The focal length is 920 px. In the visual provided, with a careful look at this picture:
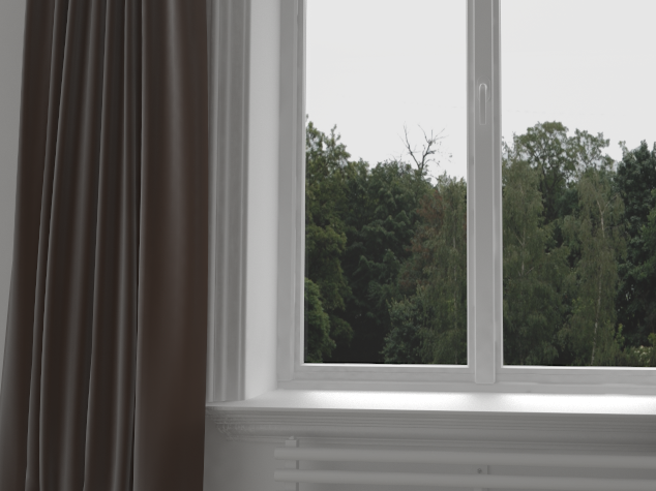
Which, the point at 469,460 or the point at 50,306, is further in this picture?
the point at 50,306

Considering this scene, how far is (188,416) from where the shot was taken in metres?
2.05

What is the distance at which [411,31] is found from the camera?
98.4 inches

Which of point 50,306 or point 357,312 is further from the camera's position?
point 357,312

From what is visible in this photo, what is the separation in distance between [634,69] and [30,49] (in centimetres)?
151

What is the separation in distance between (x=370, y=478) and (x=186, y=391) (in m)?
0.45

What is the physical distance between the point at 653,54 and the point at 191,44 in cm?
119

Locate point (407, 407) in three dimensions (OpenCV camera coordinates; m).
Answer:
(0.18, 0.36, 2.04)

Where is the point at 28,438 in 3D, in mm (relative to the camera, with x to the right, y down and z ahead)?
(-677, 439, 2151)

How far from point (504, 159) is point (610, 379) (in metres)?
0.64

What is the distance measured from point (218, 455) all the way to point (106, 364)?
0.34m

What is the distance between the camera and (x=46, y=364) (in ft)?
6.93

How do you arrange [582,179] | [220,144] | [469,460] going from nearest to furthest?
1. [469,460]
2. [220,144]
3. [582,179]

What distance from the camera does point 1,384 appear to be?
7.40 feet

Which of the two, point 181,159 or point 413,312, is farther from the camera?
point 413,312

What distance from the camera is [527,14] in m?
2.43

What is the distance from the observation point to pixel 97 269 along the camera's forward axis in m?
2.11

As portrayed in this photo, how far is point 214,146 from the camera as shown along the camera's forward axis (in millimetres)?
2209

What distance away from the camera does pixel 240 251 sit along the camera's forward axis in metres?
2.22

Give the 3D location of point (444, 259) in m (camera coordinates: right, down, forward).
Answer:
(0.31, 0.04, 2.45)

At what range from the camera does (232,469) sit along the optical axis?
2.17 meters

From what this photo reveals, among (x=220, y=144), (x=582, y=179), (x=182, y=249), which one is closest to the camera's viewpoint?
(x=182, y=249)

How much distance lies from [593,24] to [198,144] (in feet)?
3.63
